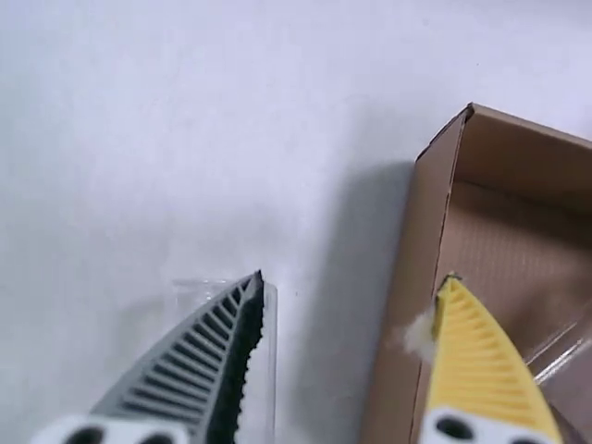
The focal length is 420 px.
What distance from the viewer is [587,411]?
0.609ft

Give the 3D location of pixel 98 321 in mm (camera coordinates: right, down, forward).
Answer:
(-80, 39, 168)

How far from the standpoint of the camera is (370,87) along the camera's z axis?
8.94 inches

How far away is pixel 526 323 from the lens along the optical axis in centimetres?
19.5

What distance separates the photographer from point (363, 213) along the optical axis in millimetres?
202

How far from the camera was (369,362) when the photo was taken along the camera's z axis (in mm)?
179

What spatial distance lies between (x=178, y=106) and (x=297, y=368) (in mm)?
135

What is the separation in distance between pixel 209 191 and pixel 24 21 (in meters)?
0.131

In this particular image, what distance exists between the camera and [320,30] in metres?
0.235

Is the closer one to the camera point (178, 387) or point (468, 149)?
point (178, 387)

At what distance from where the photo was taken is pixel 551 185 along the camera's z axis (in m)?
0.201

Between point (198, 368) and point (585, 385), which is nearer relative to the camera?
point (198, 368)

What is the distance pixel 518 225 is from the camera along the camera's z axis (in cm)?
21.1

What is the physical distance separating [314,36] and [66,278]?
0.575ft

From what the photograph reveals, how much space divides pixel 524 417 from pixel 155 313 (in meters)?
0.137

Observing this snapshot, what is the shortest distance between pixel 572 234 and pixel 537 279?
0.113 feet

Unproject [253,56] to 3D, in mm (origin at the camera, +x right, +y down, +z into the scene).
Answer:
(-23, -88, 222)

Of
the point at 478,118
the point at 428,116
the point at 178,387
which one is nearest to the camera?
the point at 178,387

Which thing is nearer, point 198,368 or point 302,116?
point 198,368

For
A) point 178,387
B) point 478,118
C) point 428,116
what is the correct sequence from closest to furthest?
point 178,387
point 478,118
point 428,116

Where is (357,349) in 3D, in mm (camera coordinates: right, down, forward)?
(26, 54, 180)

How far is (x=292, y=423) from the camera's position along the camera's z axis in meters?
0.166

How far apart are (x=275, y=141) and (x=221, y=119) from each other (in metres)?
0.029
